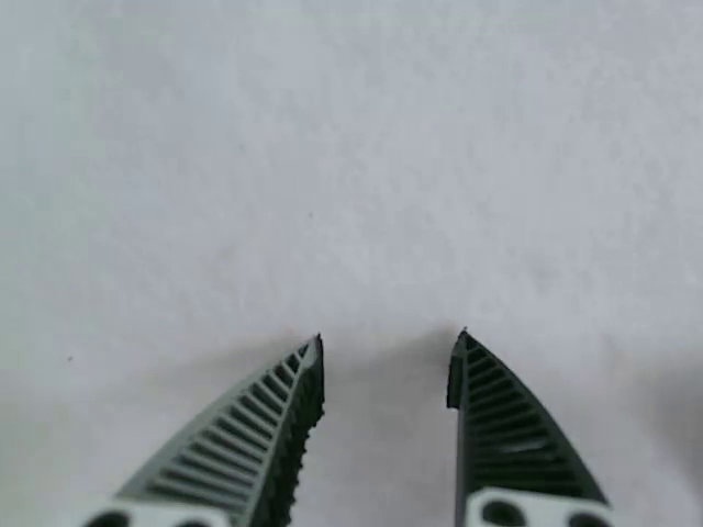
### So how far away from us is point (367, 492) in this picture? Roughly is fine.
0.13 m

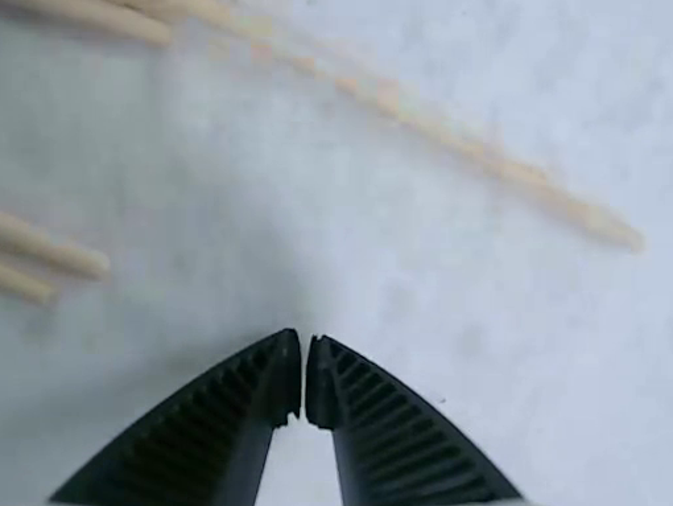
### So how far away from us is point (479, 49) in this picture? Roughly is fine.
0.15 m

